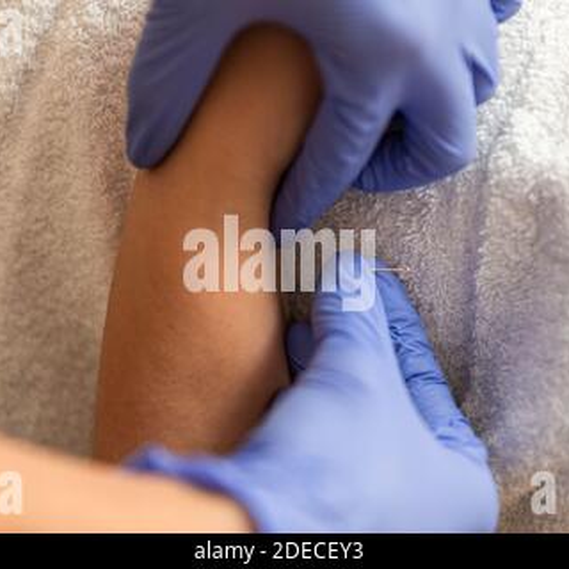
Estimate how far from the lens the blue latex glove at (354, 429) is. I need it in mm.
It's 513 mm away.
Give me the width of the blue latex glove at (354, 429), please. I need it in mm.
Just about 105 mm.
